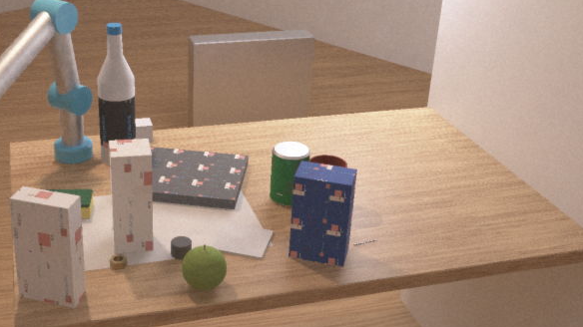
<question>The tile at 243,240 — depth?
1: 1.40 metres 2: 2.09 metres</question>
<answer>1</answer>
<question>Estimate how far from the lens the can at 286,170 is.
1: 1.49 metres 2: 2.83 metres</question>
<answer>1</answer>
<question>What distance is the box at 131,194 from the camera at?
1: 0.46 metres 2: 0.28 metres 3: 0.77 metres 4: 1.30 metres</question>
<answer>4</answer>
